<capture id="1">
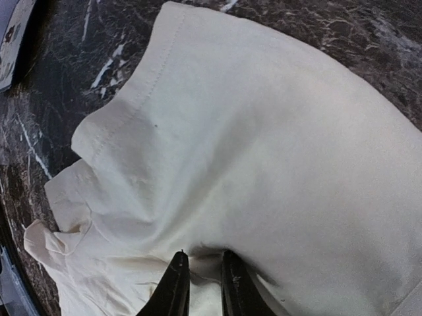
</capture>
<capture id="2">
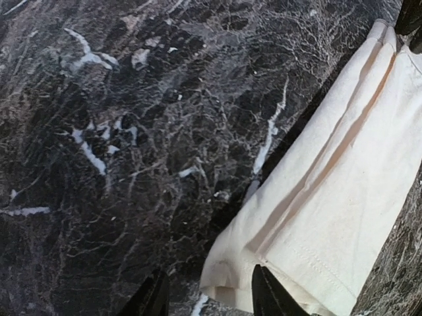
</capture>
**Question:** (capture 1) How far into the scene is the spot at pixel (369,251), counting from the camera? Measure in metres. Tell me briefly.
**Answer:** I'd say 0.07 metres.

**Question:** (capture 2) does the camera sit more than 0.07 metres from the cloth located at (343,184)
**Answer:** Yes.

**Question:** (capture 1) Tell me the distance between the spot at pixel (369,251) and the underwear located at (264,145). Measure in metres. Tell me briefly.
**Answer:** About 0.06 metres.

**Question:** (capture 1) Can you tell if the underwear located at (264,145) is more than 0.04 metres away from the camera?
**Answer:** Yes.

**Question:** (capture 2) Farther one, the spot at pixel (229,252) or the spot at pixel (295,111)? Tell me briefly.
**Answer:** It would be the spot at pixel (295,111).

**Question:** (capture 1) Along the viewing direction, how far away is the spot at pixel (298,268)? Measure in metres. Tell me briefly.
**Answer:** About 0.08 metres.

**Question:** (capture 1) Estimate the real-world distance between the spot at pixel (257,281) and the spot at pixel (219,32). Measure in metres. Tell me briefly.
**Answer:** I'd say 0.11 metres.

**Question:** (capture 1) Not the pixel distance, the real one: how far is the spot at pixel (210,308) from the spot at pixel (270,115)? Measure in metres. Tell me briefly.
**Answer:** Looks like 0.09 metres.

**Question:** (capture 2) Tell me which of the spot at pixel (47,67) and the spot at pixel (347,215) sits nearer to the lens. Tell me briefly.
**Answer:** Pretty sure it's the spot at pixel (347,215).

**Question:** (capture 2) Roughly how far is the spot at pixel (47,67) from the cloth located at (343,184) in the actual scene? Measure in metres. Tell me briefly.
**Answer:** approx 0.22 metres

